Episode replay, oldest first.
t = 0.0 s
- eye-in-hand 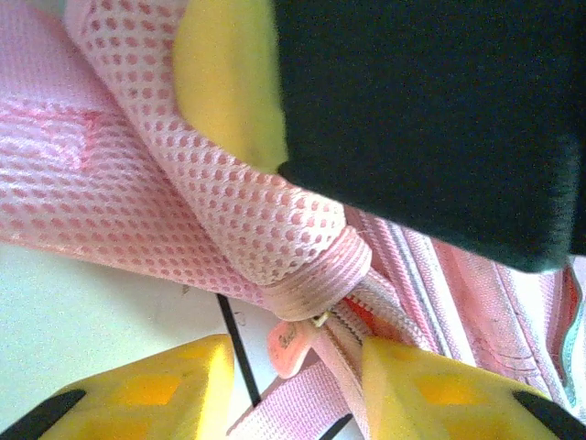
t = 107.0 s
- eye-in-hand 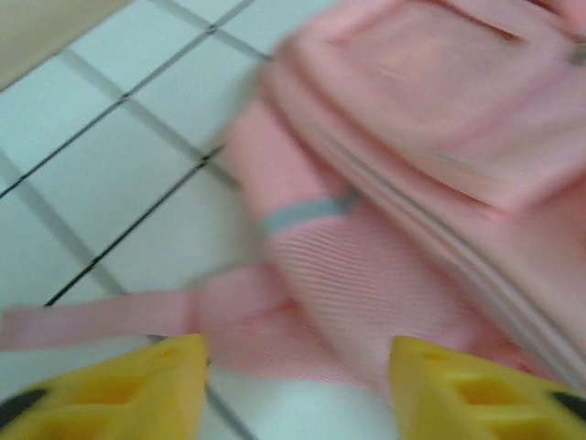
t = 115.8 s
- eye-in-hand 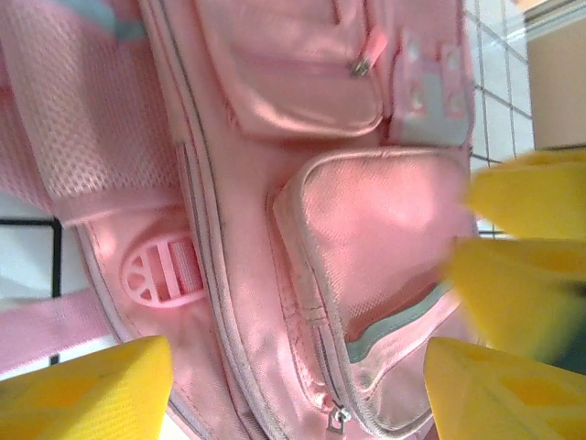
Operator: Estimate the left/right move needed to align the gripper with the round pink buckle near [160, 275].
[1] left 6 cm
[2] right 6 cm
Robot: [1]
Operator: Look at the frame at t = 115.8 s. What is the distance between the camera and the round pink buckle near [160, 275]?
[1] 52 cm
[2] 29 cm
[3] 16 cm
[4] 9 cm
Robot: [3]
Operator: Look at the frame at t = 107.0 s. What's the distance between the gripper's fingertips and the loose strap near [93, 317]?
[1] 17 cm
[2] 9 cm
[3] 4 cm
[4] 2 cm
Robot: [1]
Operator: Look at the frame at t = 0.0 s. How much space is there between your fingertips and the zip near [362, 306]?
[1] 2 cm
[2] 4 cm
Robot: [1]
